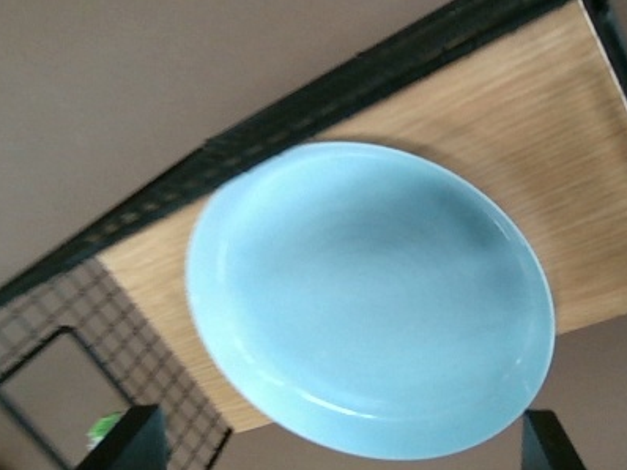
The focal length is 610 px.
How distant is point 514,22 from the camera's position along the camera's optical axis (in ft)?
0.74

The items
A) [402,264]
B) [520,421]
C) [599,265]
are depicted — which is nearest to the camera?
[599,265]

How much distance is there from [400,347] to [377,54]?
7.49 inches

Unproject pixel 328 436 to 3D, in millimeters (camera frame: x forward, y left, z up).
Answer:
(352, -9, -113)

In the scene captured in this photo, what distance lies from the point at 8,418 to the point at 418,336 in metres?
0.61

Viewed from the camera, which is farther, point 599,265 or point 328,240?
point 328,240

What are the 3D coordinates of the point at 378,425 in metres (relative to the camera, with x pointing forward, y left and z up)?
(0.350, -0.038, -0.108)

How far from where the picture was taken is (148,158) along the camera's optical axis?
517 millimetres

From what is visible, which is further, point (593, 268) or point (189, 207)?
point (189, 207)

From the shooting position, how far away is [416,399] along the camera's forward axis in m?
0.34

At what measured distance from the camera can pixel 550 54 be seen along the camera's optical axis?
22.9cm

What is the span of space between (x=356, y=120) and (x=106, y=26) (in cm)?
28.6

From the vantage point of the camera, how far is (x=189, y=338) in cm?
36.7

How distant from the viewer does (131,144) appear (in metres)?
0.52

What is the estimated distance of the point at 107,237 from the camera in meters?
0.32

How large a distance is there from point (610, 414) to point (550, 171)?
333 millimetres

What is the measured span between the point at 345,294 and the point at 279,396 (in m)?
0.08

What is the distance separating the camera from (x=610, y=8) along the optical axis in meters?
0.35

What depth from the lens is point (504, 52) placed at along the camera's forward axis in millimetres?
235

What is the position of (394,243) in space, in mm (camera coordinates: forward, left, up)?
(296, -40, -4)

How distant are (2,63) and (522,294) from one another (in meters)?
0.45

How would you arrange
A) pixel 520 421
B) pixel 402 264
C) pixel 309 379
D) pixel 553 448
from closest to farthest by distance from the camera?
1. pixel 553 448
2. pixel 402 264
3. pixel 309 379
4. pixel 520 421

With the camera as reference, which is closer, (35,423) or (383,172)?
(383,172)
